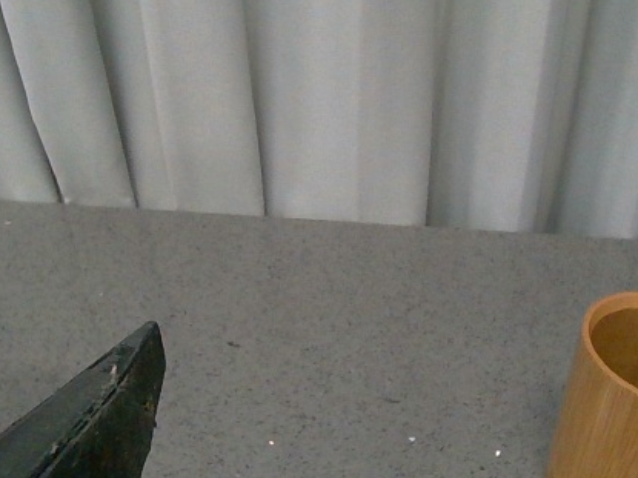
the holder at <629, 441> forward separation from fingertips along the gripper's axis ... 4.8 inches
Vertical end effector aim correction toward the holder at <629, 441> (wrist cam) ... Down
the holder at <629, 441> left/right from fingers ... Right 5.0 inches
